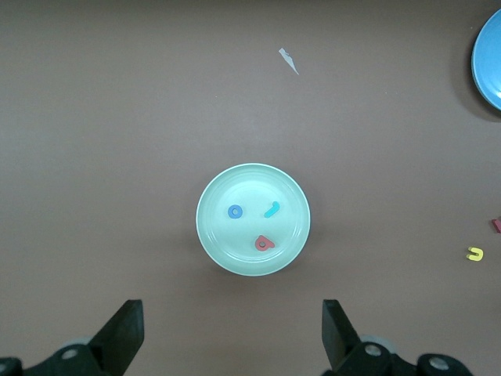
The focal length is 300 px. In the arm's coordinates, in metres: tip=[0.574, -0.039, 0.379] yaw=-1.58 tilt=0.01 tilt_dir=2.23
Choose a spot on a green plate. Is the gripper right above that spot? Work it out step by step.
Green plate: at (253, 211)
Where the gripper would land: (249, 206)
Offset right in the picture ≈ 0.007 m
Offset up in the picture ≈ -0.009 m
Picture right, in the arm's axes = (cos(yaw), sin(yaw)) = (cos(-1.58), sin(-1.58)) = (-0.009, -1.000)
Picture up, in the arm's axes = (-sin(yaw), cos(yaw)) = (1.000, -0.009)
Move = offset right · picture right + offset up · picture up = 0.007 · (-0.009, -1.000) + (-0.009) · (1.000, -0.009) = (-0.009, -0.007) m
Target = tip + move = (0.574, -0.039) + (-0.009, -0.007) = (0.565, -0.046) m
Length of the move = √((-0.009)² + (-0.007)²) = 0.011 m
Lined up (within 0.02 m)? 0.011 < 0.02, so yes
